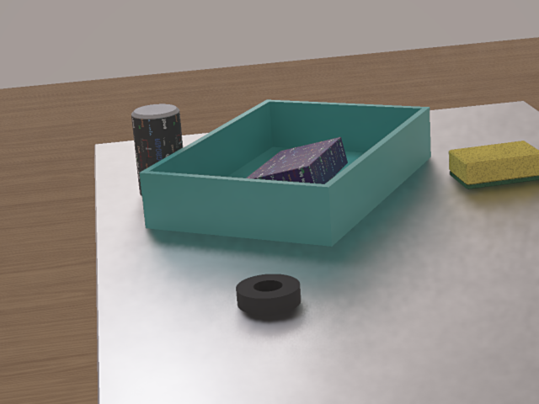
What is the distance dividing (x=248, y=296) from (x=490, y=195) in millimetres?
459

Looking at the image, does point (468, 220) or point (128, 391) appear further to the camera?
point (468, 220)

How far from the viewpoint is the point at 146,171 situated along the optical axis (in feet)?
5.22

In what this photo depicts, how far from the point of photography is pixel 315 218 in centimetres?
149.8

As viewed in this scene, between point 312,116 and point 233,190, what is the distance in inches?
14.78

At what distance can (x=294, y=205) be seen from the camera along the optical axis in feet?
4.94

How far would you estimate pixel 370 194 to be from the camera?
5.266 feet

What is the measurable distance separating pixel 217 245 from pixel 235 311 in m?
0.21

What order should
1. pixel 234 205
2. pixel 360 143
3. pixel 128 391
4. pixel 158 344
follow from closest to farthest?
pixel 128 391 → pixel 158 344 → pixel 234 205 → pixel 360 143

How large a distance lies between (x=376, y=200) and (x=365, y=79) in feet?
14.18

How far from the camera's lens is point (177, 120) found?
1.69 meters

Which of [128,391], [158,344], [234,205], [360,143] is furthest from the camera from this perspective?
[360,143]

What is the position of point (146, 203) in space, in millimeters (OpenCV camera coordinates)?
(-158, 2, 1597)

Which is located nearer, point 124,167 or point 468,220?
point 468,220

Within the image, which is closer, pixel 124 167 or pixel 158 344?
pixel 158 344

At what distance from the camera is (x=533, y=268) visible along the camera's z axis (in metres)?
1.39

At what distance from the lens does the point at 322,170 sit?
159.4cm

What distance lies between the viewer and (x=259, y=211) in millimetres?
1528

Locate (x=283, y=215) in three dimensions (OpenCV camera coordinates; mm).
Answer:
(17, 16, 1516)

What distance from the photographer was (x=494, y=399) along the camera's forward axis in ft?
3.64

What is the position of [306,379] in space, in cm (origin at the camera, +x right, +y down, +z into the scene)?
(3.4, 16.6, 117.1)

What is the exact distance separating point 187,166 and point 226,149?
0.11m

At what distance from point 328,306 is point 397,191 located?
1.283ft
